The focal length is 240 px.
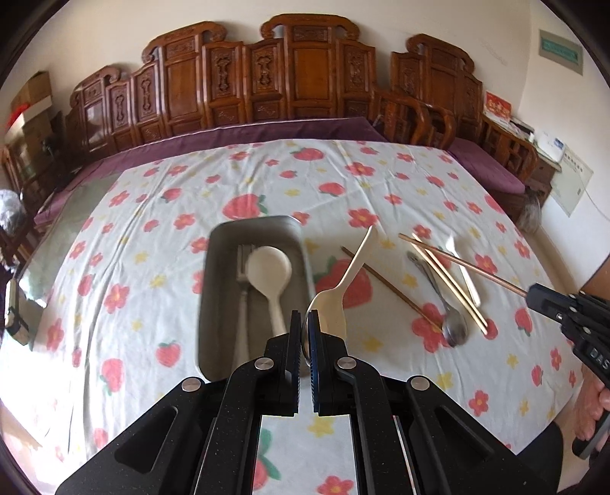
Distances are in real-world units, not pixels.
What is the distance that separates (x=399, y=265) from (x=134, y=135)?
5.050ft

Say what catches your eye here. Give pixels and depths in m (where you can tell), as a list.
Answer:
- fork (243,267): 0.307 m
- cream ladle (269,272): 0.287 m
- metal spoon (454,328): 0.244 m
- cream spoon (347,277)
- grey metal tray (256,225): 0.310 m

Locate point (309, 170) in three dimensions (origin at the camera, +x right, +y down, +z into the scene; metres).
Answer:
(0.010, -0.195, 0.490)

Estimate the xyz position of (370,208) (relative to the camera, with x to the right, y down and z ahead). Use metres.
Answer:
(0.119, -0.092, 0.407)

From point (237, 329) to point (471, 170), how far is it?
103.5 centimetres

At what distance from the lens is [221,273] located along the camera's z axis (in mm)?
304

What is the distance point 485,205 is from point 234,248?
57.5 centimetres

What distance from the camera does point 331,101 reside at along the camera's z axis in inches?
40.61

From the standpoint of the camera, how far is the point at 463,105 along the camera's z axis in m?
0.99

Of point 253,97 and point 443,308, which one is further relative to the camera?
point 253,97

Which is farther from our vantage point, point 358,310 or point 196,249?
point 196,249

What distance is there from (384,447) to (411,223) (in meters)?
0.40

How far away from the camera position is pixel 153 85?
834 mm

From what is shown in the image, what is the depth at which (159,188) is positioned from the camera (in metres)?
0.47

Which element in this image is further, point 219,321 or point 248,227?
point 248,227

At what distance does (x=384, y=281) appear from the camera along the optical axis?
30.4cm

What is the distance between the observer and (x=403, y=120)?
2.504ft

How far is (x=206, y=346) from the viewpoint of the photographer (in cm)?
21.2
